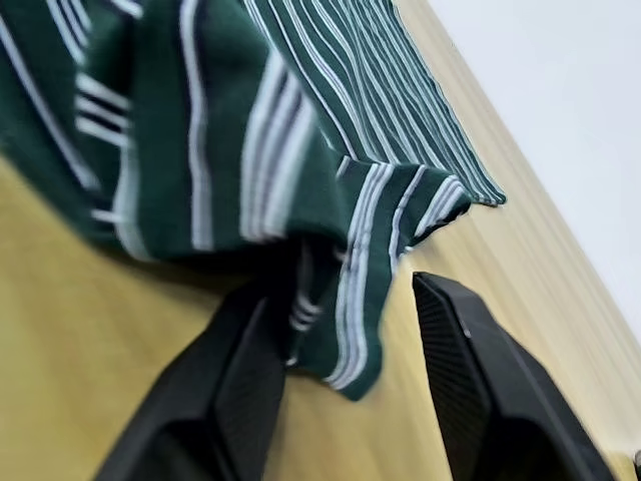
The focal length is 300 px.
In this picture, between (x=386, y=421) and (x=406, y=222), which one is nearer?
(x=386, y=421)

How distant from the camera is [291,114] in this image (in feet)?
0.238

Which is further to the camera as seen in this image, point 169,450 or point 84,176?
point 84,176

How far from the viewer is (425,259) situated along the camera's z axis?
6.73 inches

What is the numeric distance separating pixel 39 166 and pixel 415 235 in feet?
0.482

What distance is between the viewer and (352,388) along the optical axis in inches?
4.23

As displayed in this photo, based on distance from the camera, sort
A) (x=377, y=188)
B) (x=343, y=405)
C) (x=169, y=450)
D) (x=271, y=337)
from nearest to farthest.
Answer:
(x=169, y=450) < (x=271, y=337) < (x=343, y=405) < (x=377, y=188)

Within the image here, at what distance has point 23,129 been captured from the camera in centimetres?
8.3

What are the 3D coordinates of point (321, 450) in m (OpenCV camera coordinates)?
(-0.002, 0.060, 0.093)

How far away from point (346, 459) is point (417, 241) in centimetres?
10.6

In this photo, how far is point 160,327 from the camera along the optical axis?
0.082 m

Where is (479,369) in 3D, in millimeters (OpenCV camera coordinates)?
(30, 22, 59)

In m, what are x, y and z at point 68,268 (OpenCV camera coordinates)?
(-0.065, 0.003, 0.077)

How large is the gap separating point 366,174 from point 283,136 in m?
0.081

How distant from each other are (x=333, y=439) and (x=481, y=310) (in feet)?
0.208

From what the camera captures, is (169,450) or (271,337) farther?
(271,337)

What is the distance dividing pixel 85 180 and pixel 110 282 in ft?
0.093

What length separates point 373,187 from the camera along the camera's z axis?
0.146 metres

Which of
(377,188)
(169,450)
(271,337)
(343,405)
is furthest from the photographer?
(377,188)

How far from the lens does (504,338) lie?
6.4 cm

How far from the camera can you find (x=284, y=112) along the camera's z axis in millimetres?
72

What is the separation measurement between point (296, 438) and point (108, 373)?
54mm

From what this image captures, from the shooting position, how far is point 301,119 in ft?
0.241
